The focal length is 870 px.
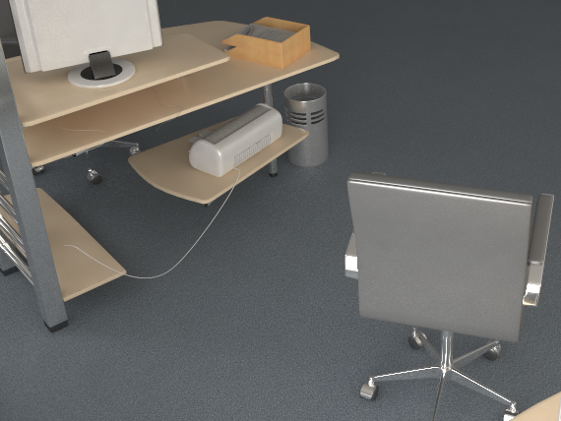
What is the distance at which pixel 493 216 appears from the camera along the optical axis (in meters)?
2.23

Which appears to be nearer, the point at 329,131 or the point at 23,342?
the point at 23,342

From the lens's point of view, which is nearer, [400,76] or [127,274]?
[127,274]

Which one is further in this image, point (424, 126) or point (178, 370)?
point (424, 126)

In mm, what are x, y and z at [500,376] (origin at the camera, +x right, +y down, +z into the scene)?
(788, 595, 3109)

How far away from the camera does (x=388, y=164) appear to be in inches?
172

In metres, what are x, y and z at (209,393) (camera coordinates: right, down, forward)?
(-0.25, 0.64, 3.15)

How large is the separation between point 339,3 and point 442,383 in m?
3.96

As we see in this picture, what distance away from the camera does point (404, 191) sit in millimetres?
2266

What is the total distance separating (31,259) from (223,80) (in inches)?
40.3

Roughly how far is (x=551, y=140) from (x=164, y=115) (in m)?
2.17

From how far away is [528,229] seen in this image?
2.23m

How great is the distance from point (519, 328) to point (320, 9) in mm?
4145

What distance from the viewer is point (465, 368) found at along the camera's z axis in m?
3.15

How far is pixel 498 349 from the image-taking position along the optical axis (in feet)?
10.4

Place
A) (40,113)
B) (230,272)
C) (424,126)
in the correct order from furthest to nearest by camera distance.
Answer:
(424,126), (230,272), (40,113)

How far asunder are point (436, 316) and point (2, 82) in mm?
1585

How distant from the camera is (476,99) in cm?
491

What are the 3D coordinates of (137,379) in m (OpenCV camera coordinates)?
(-0.51, 0.60, 3.24)

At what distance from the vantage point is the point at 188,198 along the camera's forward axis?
371cm

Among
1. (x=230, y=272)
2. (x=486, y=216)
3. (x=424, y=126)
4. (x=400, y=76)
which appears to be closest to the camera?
(x=486, y=216)

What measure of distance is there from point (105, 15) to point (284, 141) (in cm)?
114

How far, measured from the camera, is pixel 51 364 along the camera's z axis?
10.9 ft
